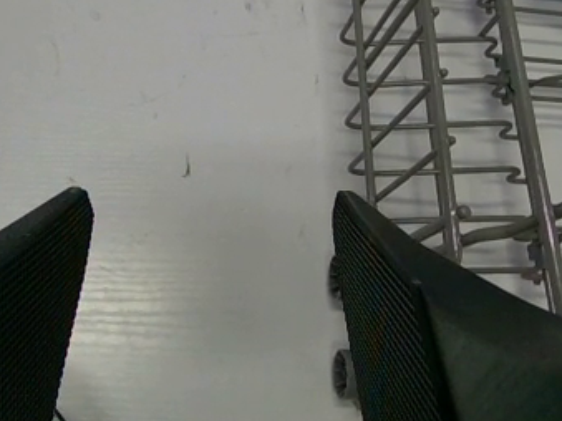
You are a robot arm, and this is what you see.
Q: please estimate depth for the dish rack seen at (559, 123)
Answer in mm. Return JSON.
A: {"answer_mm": 445}
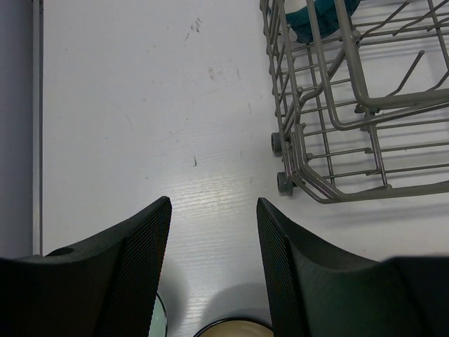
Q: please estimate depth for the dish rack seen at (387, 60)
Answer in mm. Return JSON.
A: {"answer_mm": 384}
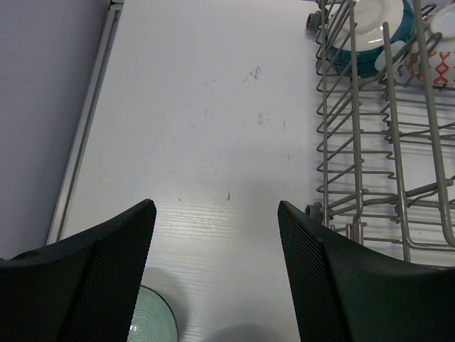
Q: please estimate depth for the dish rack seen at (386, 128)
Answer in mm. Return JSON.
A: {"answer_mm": 436}
